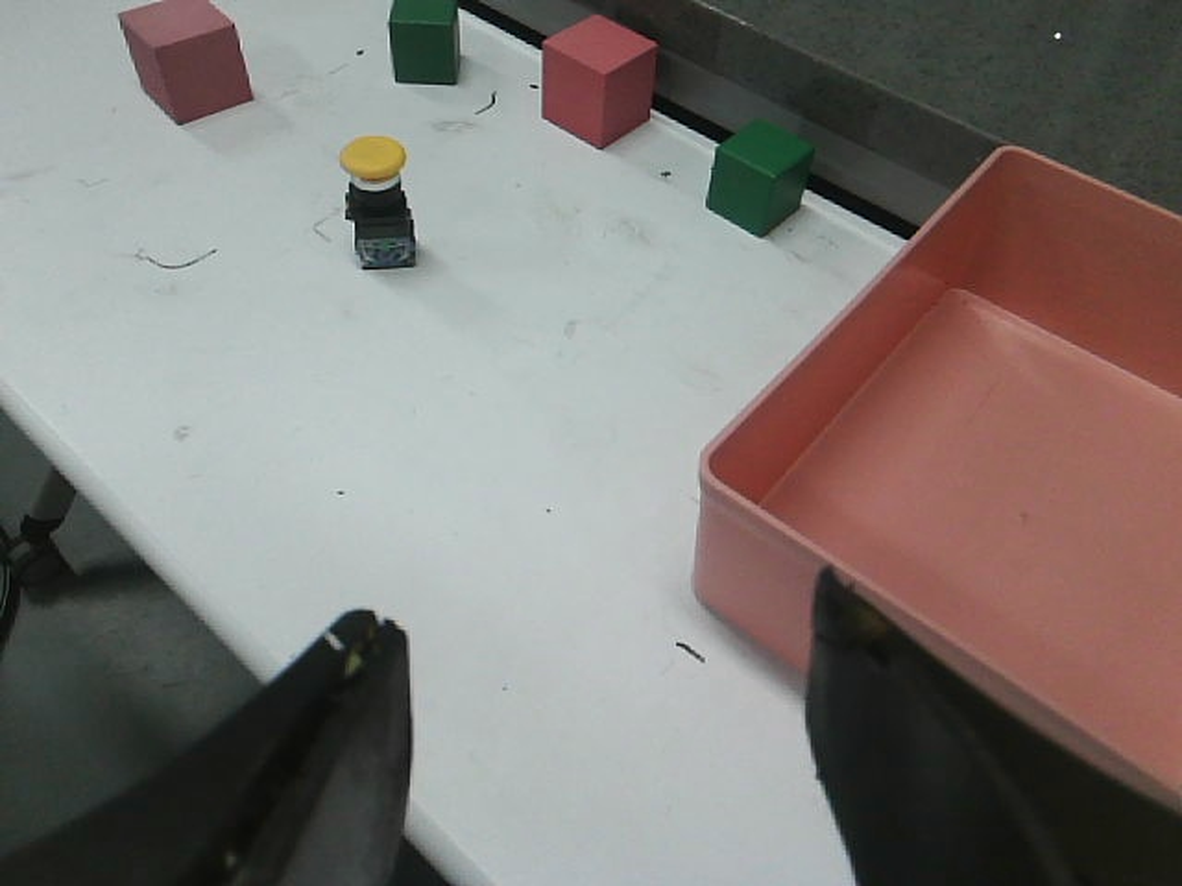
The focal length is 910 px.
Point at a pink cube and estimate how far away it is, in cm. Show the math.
Pixel: (597, 63)
Opposite edges: (543, 81), (654, 81)
Size in the image = 654 - 543 = 111 px
Actual size ~ 8.1 cm
Depth = focal length * actual size / size in the image = 910 * 8.1 / 111 = 66.4 cm
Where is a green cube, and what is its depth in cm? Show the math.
Pixel: (761, 165)
Opposite edges: (734, 222), (781, 130)
Size in the image = sqrt((781 - 734)**2 + (222 - 130)**2) = 103 px
Actual size ~ 6.6 cm
Depth = focal length * actual size / size in the image = 910 * 6.6 / 103 = 58.3 cm
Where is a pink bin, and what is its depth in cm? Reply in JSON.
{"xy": [970, 447], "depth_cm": 50.7}
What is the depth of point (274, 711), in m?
0.086
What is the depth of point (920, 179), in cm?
59.2
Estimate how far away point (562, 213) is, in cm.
62.5
